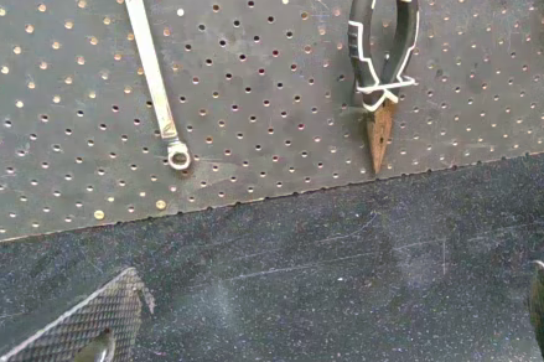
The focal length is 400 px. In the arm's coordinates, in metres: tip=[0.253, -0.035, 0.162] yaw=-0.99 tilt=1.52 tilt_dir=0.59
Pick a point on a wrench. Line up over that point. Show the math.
Wrench: at (148, 39)
Going straight down, the gripper lands: below the picture
Error right in the picture ≈ -0.142 m
Error up in the picture ≈ 0.213 m
Picture right, in the arm's axes = (cos(yaw), sin(yaw)) = (cos(-0.99), sin(-0.99)) = (0.549, -0.836)
Picture up, in the arm's axes = (-sin(yaw), cos(yaw)) = (0.836, 0.549)
Move = error right × picture right + error up × picture up = -0.142 × (0.549, -0.836) + 0.213 × (0.836, 0.549) = (0.100, 0.236) m
Target = tip + move = (0.253, -0.035) + (0.100, 0.236) = (0.353, 0.201) m
Distance to move = √(0.100² + 0.236²) = 0.256 m
Lined up before moving (within 0.02 m)? 0.256 ≥ 0.02, so no
